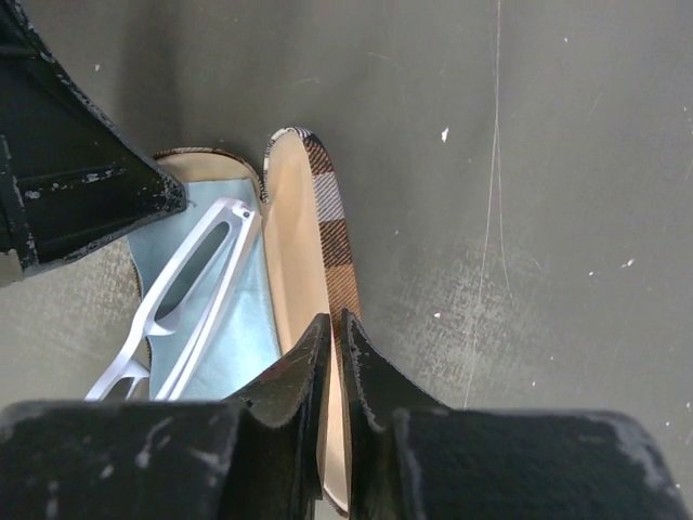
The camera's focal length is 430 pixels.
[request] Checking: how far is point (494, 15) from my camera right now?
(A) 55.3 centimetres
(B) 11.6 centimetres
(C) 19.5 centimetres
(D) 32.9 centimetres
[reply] C
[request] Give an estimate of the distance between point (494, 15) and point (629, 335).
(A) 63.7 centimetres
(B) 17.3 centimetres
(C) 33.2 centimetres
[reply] B
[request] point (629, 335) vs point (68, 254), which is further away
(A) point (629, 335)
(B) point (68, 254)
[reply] A
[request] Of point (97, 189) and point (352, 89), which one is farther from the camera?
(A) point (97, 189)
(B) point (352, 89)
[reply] B
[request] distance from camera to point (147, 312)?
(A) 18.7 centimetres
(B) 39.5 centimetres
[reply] A
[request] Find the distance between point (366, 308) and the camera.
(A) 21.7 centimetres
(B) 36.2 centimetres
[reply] A
